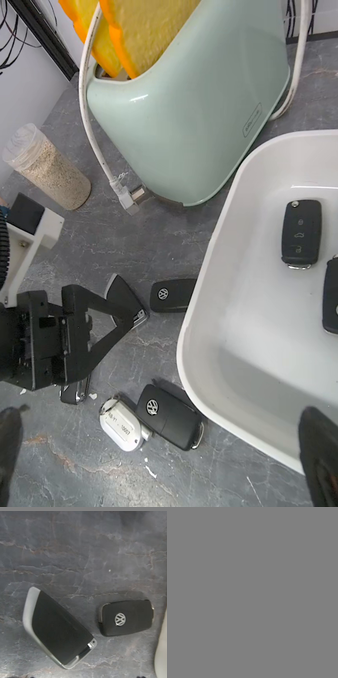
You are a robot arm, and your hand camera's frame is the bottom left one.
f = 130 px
> What's the z-distance of pixel <72, 619> from the camera?
a. 3.9 cm
b. 12.0 cm
c. 6.8 cm
b. 12.0 cm
> Pixel <26, 535> from pixel <72, 619>, distance?
a. 33.9 cm
b. 8.0 cm
c. 3.9 cm
d. 16.5 cm
b. 8.0 cm
> Camera distance of pixel <108, 635>?
a. 6.7 cm
b. 13.0 cm
b. 13.0 cm
> how far between pixel <115, 634> and pixel <138, 588>
a. 6.2 cm
b. 3.0 cm
c. 12.6 cm
a. 6.2 cm
> In the actual world, pixel <94, 634> is how far from pixel <127, 556>?
a. 9.0 cm
b. 5.7 cm
a. 9.0 cm
> Pixel <127, 556> closer than pixel <115, 634>?
a. No
b. Yes
a. No
